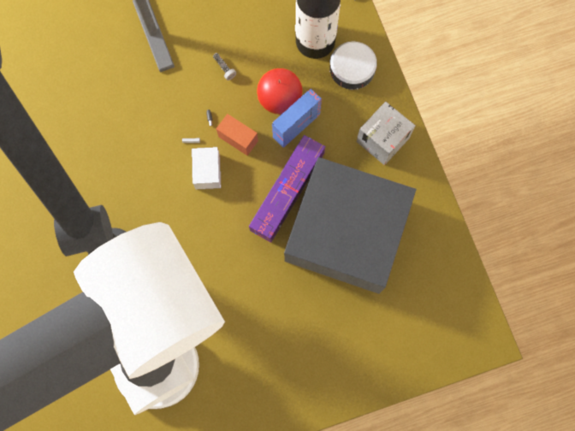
* **depth at the block located at column 206, row 168 (m):** 1.23
* **depth at the box located at column 349, row 225 (m):** 1.16
* **depth at pixel column 533, row 374 (m):** 2.05
* **depth at pixel column 554, row 203 (m):** 2.17
